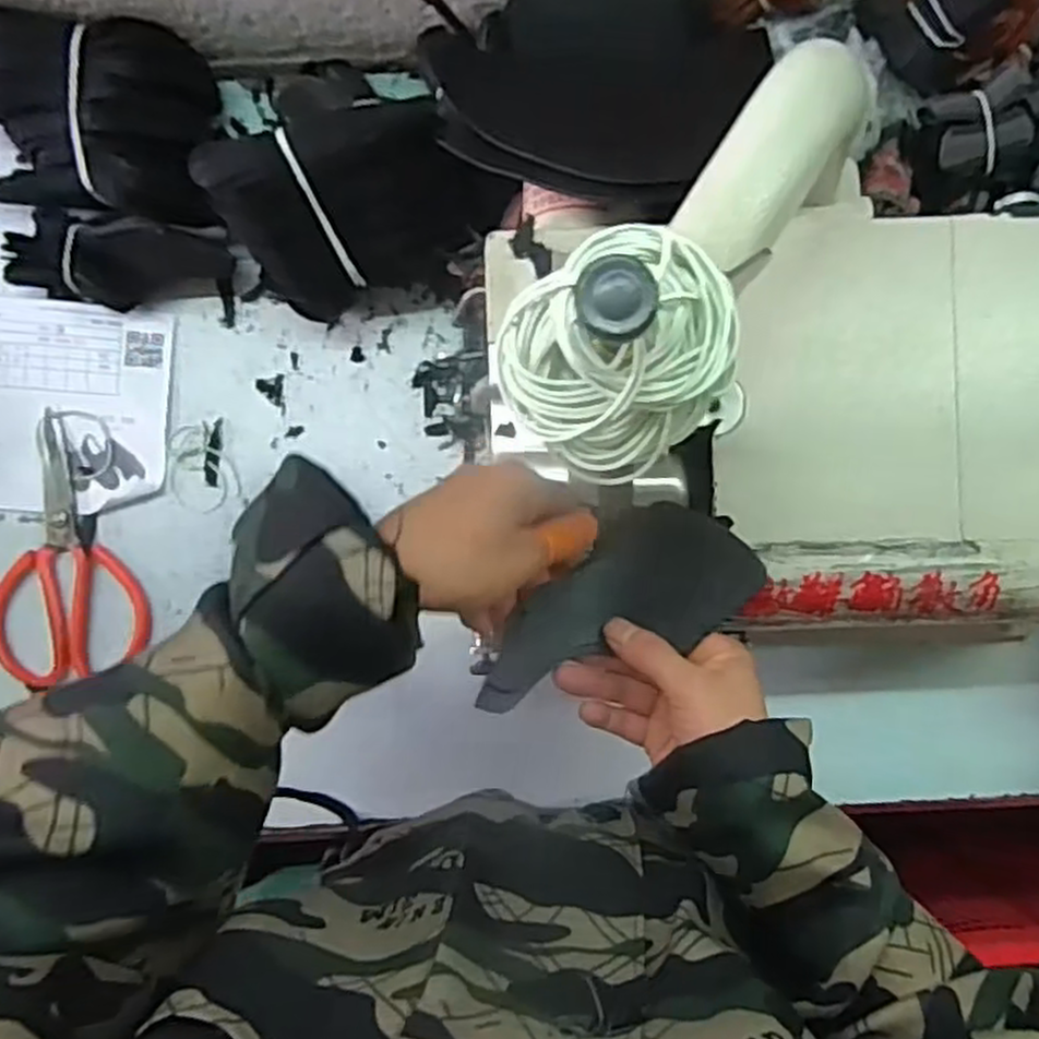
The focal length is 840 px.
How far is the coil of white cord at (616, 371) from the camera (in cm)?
25.2
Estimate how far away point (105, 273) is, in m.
0.541
